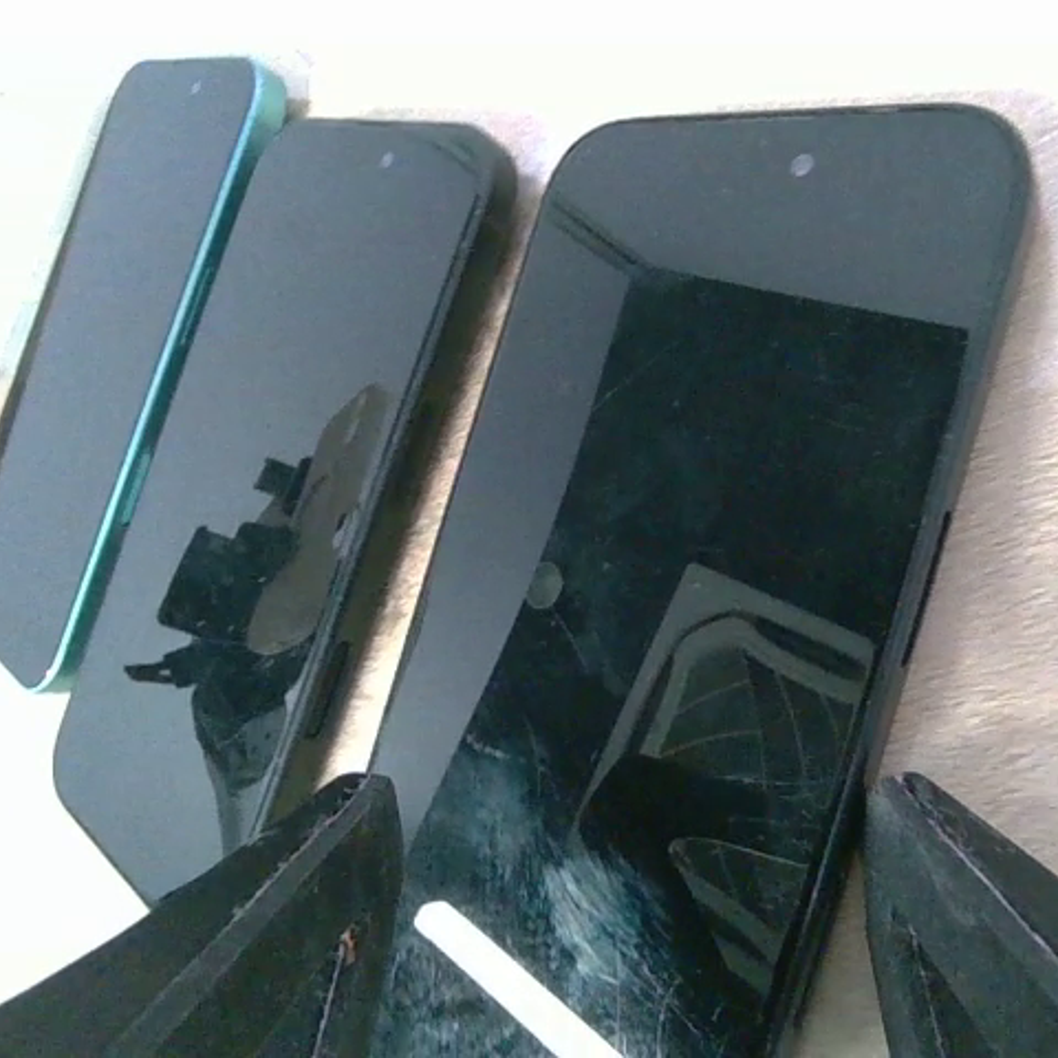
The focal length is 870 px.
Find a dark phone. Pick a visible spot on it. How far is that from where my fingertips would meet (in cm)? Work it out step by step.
Where the fingertips would meet: at (632, 824), depth ≈ 9.6 cm
Dark phone: at (197, 693), depth ≈ 15.4 cm
Ahead = object depth - fingertip depth = 15.4 - 9.6 = 5.8 cm
Right of the fingertips ≈ -7.8 cm
Down from the fingertips ≈ -0.3 cm
Distance = √(ahead² + right² + down²) = √(5.8² + (-7.8)² + (-0.3)²) = 9.7 cm
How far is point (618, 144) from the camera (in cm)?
12.5
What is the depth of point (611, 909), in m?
0.101
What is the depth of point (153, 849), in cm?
15.2
